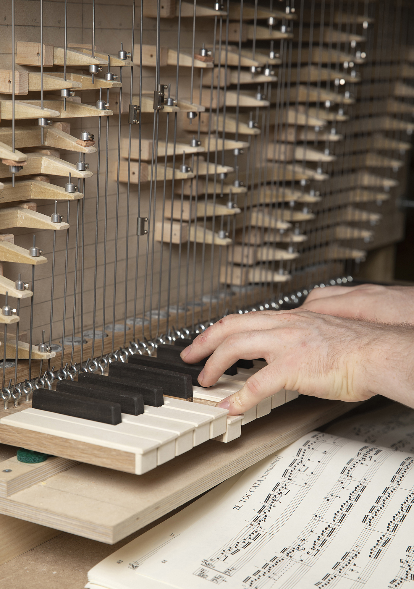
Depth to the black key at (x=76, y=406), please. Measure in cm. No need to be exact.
Close to 83 centimetres.

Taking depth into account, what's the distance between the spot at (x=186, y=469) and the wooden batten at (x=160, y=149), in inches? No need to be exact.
Estimated: 14 inches.

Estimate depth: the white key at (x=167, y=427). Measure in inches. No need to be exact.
The camera is 32 inches from the white key at (x=167, y=427).

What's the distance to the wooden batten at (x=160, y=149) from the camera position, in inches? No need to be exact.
42 inches or so.

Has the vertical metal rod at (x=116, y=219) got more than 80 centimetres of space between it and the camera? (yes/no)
yes

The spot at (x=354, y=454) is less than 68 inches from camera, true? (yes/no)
yes

